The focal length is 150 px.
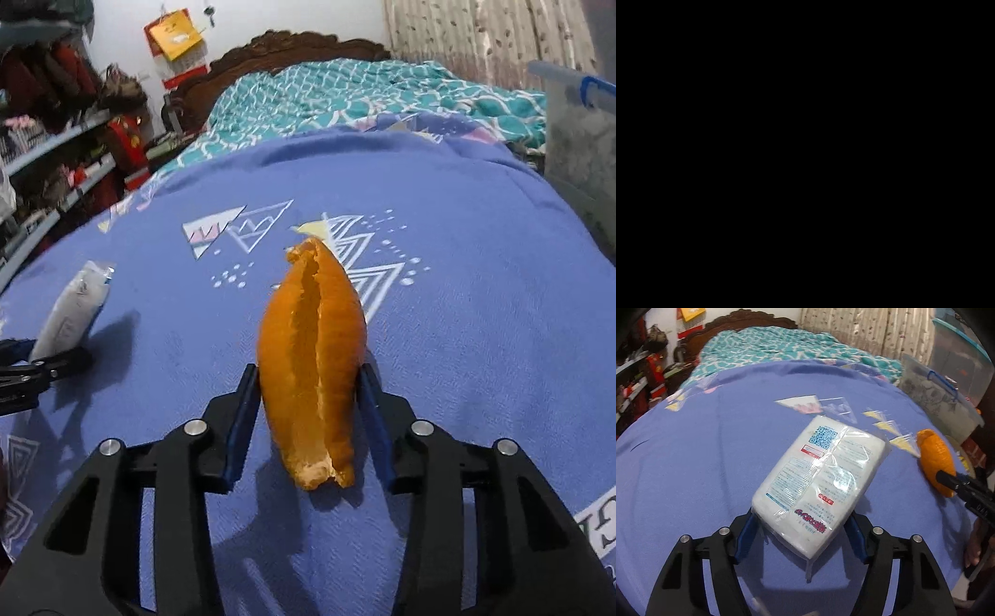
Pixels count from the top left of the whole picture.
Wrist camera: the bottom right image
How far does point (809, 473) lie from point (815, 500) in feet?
0.059

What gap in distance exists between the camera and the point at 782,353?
24.54 inches

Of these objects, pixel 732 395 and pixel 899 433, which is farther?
pixel 732 395

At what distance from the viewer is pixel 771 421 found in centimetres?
21.1

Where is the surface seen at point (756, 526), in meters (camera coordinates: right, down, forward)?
(-0.033, 0.044, 0.097)

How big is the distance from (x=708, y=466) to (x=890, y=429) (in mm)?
306

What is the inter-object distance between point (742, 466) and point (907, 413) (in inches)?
16.27

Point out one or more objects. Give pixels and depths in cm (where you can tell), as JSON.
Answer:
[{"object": "plastic-wrapped tissue pack", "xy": [817, 479], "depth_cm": 9.1}, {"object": "purple bedspread", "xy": [687, 462], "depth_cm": 14.9}, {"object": "orange peel", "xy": [934, 459]}]

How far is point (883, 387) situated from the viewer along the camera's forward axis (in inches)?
15.57

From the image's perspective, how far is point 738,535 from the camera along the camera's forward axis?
73 mm

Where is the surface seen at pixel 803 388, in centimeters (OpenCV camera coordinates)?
(0.3, -18.0, 30.1)

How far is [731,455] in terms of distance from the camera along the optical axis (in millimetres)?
163

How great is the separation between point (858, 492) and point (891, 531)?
0.093 meters

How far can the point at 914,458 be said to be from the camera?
197mm

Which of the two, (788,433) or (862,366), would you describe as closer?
(788,433)

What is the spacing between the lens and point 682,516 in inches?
4.26

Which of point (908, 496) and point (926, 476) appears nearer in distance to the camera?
point (908, 496)

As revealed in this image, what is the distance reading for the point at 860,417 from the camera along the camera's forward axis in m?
0.247
